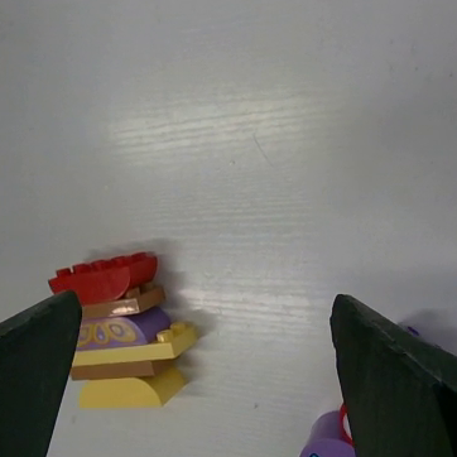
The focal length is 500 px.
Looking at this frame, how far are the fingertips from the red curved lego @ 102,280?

15.8 cm.

